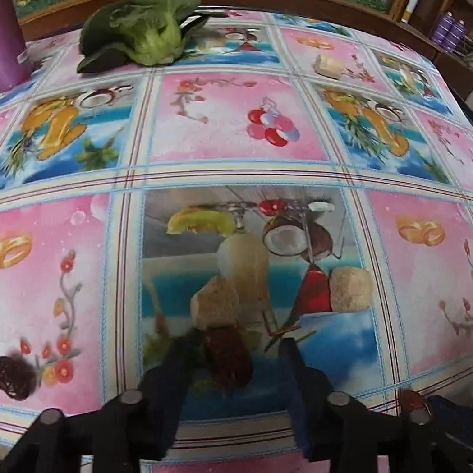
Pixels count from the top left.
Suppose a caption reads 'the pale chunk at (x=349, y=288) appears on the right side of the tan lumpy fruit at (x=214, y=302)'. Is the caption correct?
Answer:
yes
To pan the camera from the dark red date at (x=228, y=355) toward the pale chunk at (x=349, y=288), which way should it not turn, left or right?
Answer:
left
